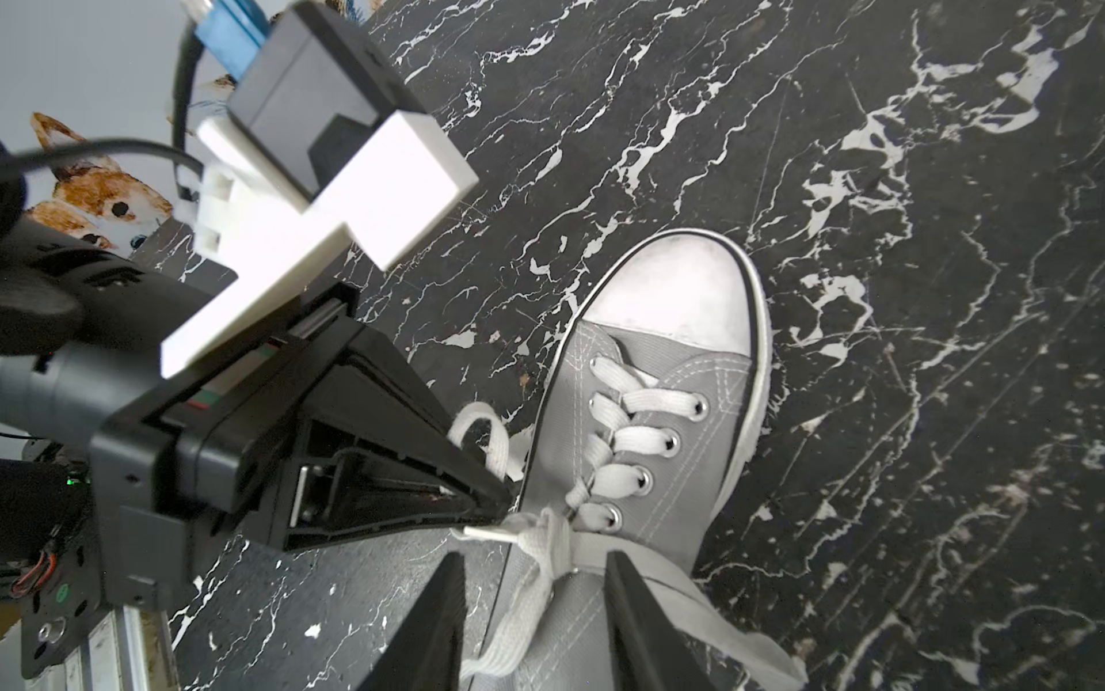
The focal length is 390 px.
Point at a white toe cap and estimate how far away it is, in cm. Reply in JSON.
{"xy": [677, 293], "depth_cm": 15.7}
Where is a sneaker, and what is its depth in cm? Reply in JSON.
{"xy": [654, 404], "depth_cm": 14.3}
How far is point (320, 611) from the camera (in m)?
0.204
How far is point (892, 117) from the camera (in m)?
0.199
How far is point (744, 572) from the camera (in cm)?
15.4
